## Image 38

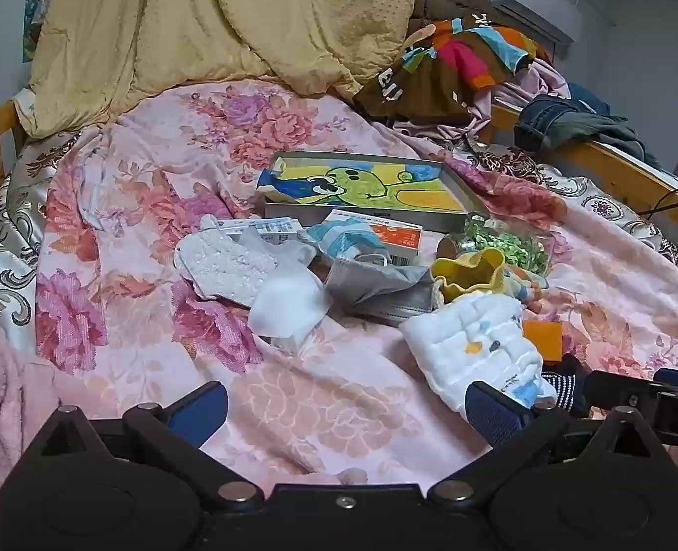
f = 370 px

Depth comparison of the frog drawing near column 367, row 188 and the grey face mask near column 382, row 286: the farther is the frog drawing.
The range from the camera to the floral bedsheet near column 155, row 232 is 36.7 centimetres.
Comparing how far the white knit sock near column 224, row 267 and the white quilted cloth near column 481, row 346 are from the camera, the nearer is the white quilted cloth.
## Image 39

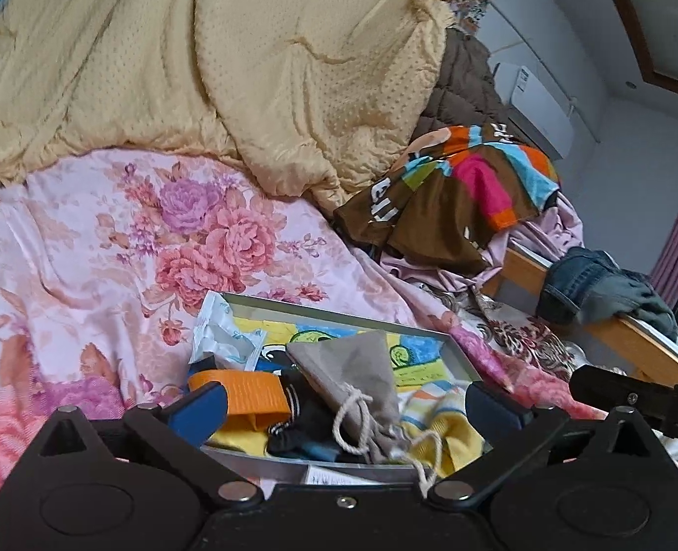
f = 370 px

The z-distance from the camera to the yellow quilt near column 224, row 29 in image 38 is 88.0 centimetres.
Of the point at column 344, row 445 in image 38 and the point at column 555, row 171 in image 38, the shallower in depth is the point at column 344, row 445 in image 38.
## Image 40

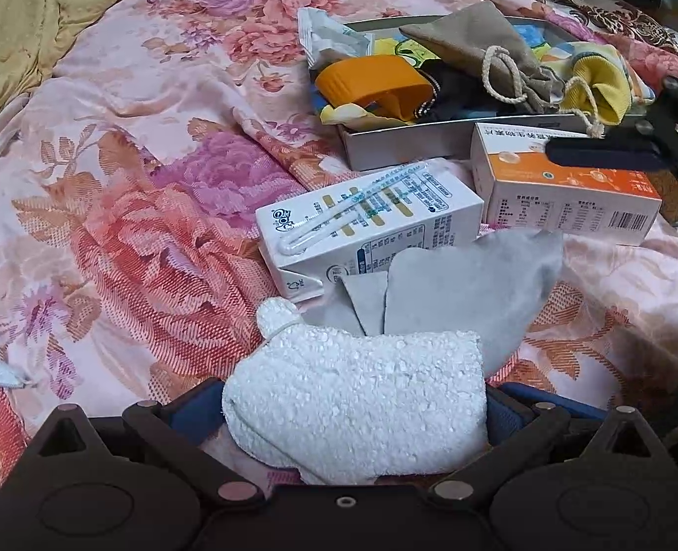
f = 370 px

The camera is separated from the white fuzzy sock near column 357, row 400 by 12.0 centimetres.
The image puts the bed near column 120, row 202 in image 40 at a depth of 18.2 centimetres.
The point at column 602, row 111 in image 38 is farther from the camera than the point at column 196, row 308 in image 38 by 181.8 centimetres.
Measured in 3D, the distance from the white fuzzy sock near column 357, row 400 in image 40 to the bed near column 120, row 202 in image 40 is 16.8 centimetres.
